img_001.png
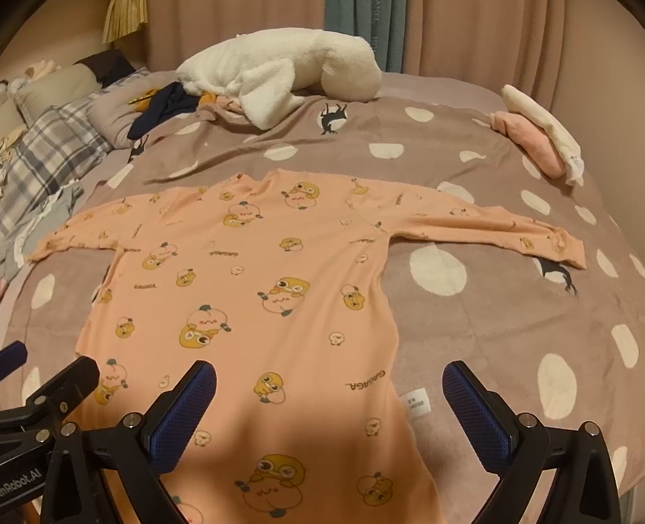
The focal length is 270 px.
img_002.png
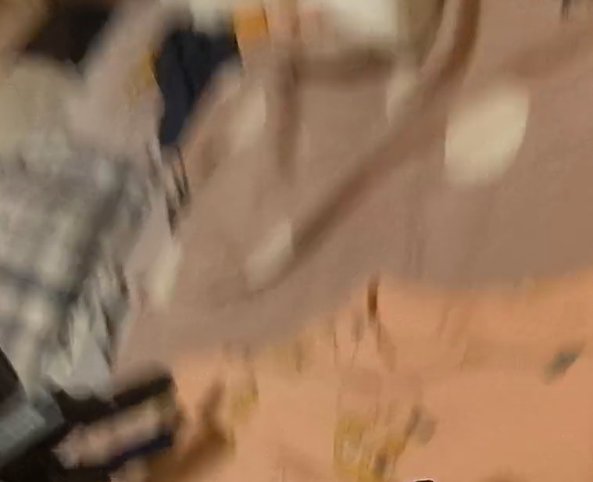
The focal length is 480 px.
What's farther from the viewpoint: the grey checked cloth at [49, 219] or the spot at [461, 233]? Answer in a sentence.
Looking at the grey checked cloth at [49, 219] and the spot at [461, 233], the one further back is the grey checked cloth at [49, 219].

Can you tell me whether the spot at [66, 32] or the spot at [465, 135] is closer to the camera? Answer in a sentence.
Of the spot at [66, 32] and the spot at [465, 135], the lower depth value goes to the spot at [465, 135].

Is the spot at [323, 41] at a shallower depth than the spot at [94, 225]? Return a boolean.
true

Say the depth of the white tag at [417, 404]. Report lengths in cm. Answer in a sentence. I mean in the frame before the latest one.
The white tag at [417, 404] has a depth from the camera of 15.8cm.

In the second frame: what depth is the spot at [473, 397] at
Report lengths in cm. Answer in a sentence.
The photo places the spot at [473, 397] at a depth of 14.6cm.

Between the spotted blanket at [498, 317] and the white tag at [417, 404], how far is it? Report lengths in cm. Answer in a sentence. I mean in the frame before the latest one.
The distance of the white tag at [417, 404] from the spotted blanket at [498, 317] is about 12.1cm.

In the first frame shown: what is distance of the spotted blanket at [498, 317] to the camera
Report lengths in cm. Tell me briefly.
The depth of the spotted blanket at [498, 317] is 20.9cm.

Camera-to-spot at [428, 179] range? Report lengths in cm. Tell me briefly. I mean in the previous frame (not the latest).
From the lens, the spot at [428, 179] is about 38.8cm away.

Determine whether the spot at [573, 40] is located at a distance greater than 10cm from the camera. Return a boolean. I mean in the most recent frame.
true

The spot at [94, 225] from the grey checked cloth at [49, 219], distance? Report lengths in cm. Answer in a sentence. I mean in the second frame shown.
The vector from the spot at [94, 225] to the grey checked cloth at [49, 219] has a length of 7.5cm.

